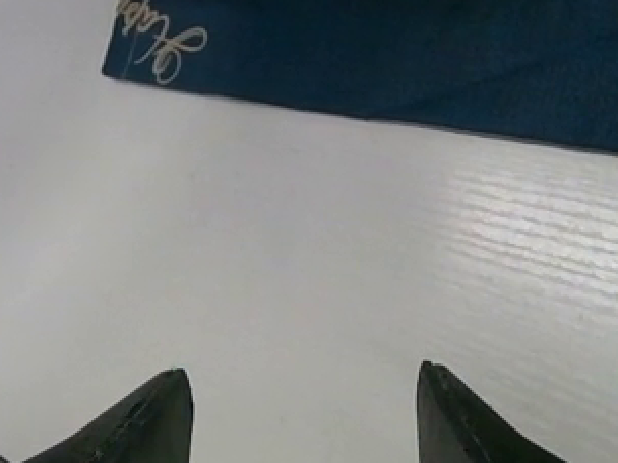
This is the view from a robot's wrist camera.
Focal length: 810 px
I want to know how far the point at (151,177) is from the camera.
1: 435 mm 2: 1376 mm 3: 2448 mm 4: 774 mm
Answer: 1
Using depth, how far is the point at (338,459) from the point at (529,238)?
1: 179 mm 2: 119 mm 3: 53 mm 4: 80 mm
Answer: 2
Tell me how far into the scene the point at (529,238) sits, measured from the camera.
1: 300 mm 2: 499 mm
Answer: 1
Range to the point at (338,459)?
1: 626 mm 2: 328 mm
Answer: 2
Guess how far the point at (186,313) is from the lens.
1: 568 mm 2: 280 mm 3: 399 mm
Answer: 3
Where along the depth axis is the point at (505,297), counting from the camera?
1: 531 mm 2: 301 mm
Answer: 2
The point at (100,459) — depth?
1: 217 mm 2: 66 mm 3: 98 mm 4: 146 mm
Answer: 3
